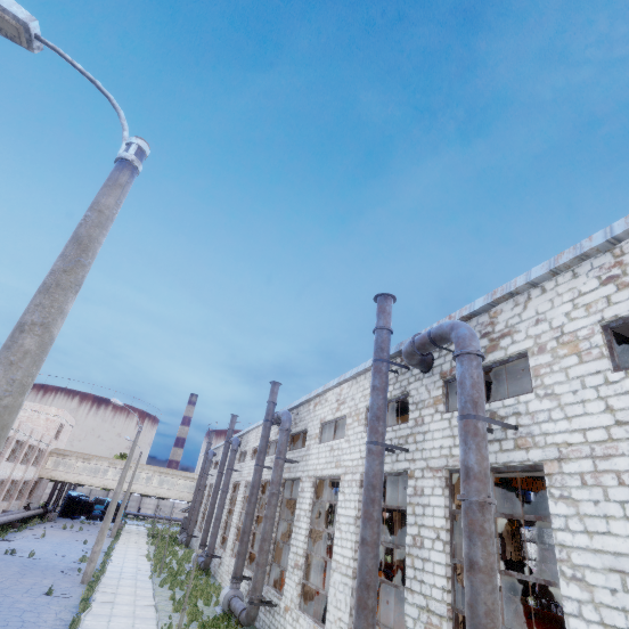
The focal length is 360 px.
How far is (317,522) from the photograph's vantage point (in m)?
17.0

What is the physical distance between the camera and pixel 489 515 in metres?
7.04

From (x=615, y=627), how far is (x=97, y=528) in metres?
54.7

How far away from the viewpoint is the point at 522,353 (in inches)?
348

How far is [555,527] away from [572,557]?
517mm

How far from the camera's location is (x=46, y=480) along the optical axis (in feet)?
157

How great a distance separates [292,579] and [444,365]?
40.2 ft

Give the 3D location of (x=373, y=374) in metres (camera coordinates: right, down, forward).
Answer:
(2.02, 2.09, 12.44)

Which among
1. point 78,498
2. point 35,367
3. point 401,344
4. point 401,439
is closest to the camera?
point 35,367

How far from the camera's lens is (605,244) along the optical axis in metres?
7.54

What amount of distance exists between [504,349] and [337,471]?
357 inches

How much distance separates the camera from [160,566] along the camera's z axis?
27.0 m

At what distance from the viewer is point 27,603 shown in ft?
51.8

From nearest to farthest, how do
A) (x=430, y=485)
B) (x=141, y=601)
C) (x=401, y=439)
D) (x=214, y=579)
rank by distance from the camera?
(x=430, y=485) < (x=401, y=439) < (x=141, y=601) < (x=214, y=579)

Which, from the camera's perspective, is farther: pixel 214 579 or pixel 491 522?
pixel 214 579

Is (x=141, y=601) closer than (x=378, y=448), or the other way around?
(x=378, y=448)

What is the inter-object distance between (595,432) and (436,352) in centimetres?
521

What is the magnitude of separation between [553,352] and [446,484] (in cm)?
439

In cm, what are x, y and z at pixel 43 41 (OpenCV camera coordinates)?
(-334, -336, 457)

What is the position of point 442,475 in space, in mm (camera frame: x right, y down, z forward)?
(3467, 4382, 9755)

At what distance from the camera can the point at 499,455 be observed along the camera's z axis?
330 inches

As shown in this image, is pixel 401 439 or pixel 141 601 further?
pixel 141 601

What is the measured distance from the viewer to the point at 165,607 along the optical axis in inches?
723
